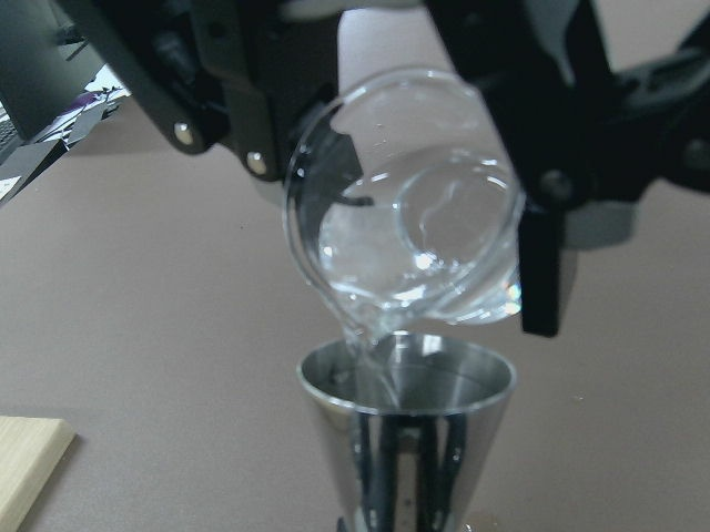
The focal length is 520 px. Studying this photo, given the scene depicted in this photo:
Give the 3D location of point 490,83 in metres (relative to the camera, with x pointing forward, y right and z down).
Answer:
(0.074, 0.019, -0.027)

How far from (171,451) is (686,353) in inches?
12.44

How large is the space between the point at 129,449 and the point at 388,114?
0.299 metres

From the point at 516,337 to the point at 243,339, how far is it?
193mm

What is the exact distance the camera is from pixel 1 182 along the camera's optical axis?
79.2 centimetres

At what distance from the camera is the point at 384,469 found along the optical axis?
99 millimetres

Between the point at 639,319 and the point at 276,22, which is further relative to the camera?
the point at 639,319

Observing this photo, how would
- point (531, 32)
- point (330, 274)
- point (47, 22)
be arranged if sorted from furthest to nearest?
point (47, 22), point (330, 274), point (531, 32)

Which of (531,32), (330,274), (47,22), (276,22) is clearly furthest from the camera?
(47,22)

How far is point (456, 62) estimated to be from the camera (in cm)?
7.5

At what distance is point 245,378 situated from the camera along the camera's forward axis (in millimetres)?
352

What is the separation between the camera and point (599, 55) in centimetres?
8.0

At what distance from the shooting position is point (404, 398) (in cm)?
13.0

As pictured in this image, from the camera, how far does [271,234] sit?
0.484m

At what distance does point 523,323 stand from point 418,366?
0.031 meters

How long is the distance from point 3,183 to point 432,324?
0.748 meters

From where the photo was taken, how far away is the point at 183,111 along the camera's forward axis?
104mm

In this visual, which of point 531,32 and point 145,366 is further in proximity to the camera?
point 145,366

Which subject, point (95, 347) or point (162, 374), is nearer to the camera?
point (162, 374)

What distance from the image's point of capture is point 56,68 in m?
0.808

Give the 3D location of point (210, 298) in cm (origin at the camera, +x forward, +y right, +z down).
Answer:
(42.6, -12.0, 2.5)

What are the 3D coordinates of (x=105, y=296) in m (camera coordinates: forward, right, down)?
(0.454, -0.220, 0.024)

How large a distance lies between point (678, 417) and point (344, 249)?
25.4 cm
